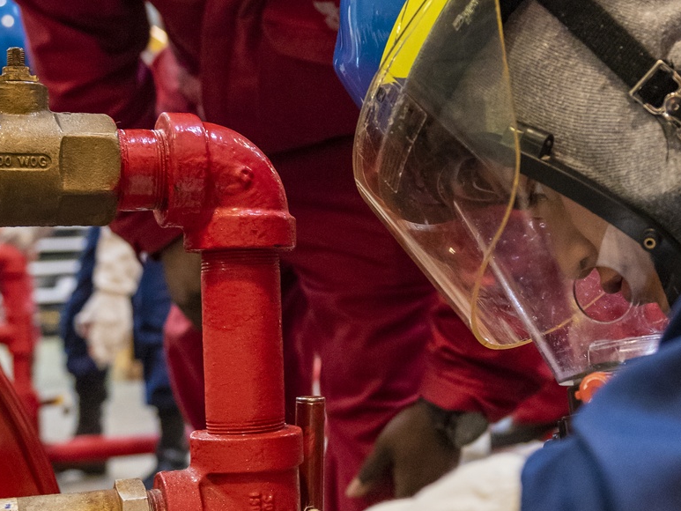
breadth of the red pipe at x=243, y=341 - 0.044 m
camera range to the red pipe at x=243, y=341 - 0.838 m
